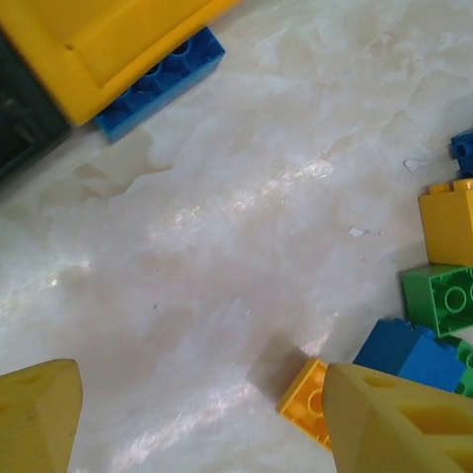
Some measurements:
Which image direction, right or left, takes a centred tool toward the orange-yellow lego at (472, 221)? Right.
Turning the picture 90 degrees anticlockwise into portrait, which half would hold the green lego at (449, 300), the bottom or top? Top.
